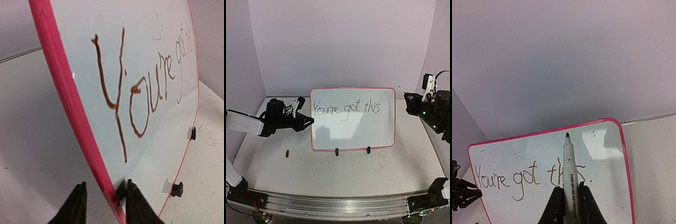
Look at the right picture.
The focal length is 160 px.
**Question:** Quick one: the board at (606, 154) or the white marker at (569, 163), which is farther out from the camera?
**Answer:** It's the board.

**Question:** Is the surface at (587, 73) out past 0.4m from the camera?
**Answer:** Yes.

